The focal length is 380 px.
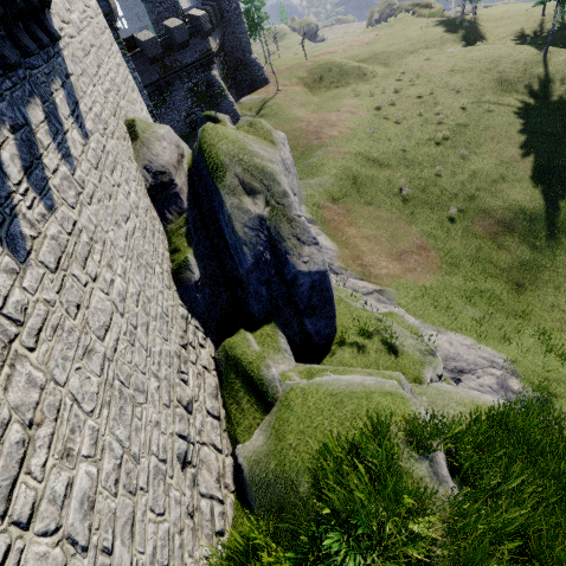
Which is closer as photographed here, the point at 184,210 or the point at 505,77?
the point at 184,210

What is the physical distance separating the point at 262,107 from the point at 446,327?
3166 cm

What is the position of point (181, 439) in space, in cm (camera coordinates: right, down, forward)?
(-192, 294, 702)

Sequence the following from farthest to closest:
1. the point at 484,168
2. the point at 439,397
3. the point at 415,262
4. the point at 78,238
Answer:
the point at 484,168
the point at 415,262
the point at 439,397
the point at 78,238

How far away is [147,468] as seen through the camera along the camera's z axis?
5.52m

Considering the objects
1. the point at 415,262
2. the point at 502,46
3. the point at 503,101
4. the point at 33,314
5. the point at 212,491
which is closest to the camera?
the point at 33,314

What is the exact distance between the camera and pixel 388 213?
2616 centimetres

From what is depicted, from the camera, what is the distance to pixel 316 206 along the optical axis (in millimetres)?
24598

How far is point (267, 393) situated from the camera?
8.90 meters

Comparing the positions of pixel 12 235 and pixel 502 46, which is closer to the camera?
pixel 12 235

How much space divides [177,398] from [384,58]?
52263 mm

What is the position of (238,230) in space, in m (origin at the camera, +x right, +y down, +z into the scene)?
(-1.31, -1.52, 10.85)

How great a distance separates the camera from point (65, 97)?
710 centimetres

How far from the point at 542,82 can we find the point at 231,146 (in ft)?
126

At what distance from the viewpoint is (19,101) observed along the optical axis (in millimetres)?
5324

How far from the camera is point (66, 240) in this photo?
5.36 metres

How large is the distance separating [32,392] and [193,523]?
4183mm

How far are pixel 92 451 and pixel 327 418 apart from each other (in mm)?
4702

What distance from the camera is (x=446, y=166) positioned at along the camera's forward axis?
30381 mm

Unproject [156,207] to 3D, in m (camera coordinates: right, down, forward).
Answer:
(-3.81, -2.26, 11.07)

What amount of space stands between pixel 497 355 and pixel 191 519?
49.9 ft

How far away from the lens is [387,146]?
102 feet
